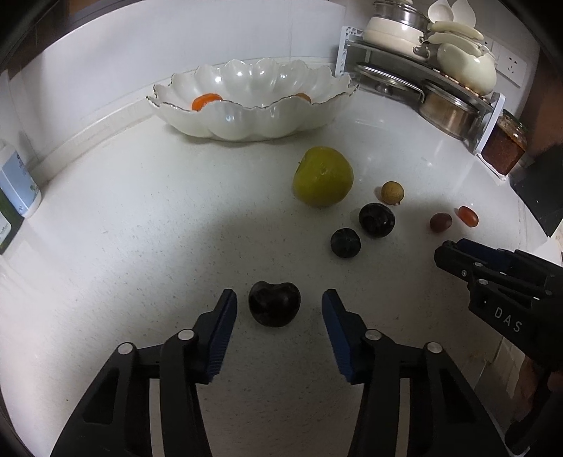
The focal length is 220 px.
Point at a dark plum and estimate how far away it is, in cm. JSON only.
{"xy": [274, 305], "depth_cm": 10.8}
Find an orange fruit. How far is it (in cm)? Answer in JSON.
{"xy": [202, 100], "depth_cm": 22.7}
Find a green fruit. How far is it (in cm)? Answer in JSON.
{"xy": [323, 178], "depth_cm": 14.5}
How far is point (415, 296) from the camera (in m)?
0.132
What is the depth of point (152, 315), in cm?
11.8
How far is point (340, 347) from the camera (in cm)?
7.7
